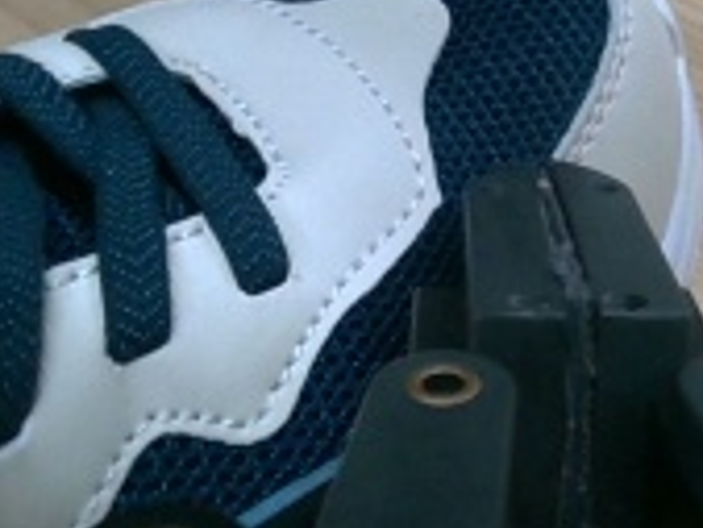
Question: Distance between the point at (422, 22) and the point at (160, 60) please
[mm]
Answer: Approximately 28 mm.

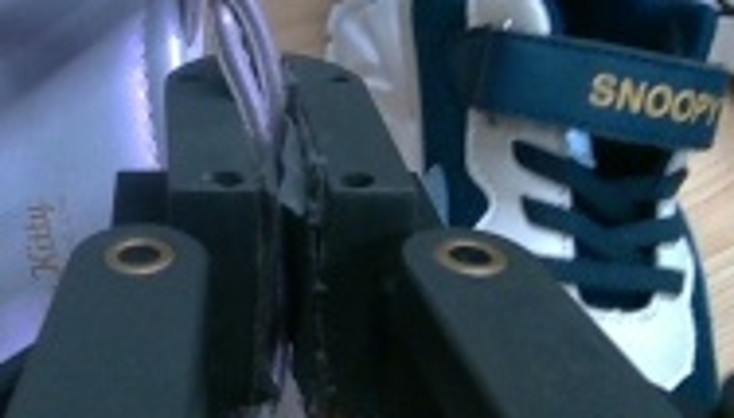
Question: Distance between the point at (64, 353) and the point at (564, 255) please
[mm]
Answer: Approximately 163 mm.

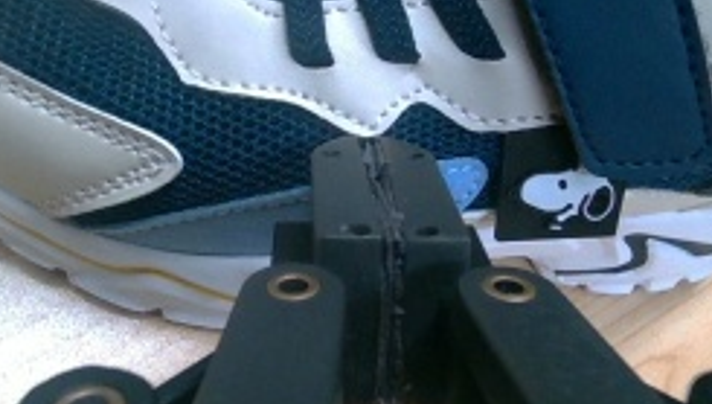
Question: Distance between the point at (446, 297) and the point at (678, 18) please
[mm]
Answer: Approximately 53 mm.

